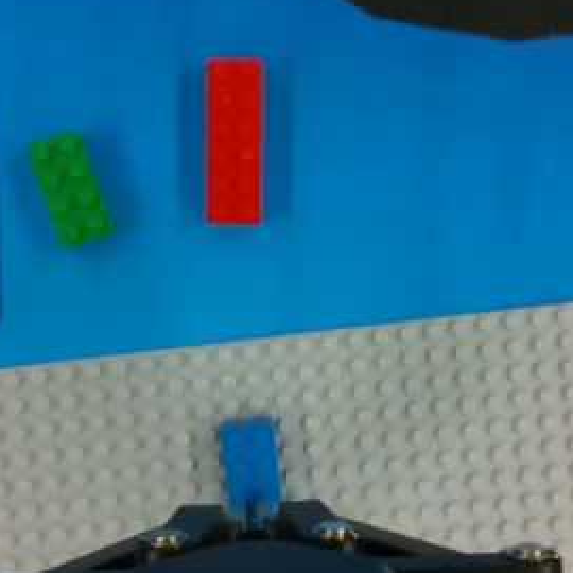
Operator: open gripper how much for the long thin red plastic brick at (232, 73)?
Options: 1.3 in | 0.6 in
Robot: 0.6 in
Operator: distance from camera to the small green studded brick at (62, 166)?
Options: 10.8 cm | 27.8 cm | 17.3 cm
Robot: 27.8 cm
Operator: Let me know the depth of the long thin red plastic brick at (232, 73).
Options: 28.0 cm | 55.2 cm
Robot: 28.0 cm
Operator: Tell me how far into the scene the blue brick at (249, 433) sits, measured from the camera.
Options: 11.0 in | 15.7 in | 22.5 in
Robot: 11.0 in
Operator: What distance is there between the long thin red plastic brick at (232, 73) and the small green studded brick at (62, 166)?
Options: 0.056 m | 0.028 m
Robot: 0.056 m
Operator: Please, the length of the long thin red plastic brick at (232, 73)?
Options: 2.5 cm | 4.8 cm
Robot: 4.8 cm
